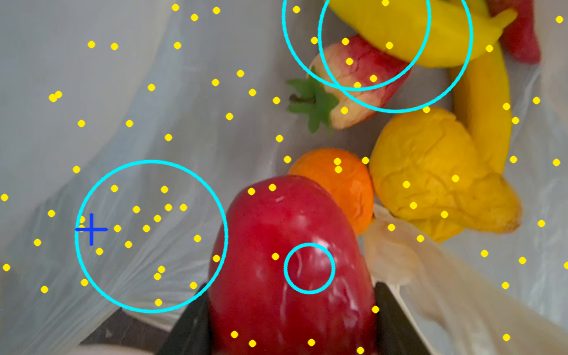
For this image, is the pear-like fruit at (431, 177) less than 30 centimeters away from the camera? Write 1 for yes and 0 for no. 1
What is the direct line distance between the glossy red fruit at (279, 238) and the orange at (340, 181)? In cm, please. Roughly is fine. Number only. 10
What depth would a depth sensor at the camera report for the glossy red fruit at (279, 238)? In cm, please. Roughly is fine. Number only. 8
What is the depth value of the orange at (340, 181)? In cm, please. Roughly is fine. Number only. 17
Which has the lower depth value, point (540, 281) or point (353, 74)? point (353, 74)
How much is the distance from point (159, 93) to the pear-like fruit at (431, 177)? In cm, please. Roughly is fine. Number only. 18
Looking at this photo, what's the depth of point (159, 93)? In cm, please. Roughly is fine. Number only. 20
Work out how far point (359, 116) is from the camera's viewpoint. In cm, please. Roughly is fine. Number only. 17
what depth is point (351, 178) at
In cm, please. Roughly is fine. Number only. 17
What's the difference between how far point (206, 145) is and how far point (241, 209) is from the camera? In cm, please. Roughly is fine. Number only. 13
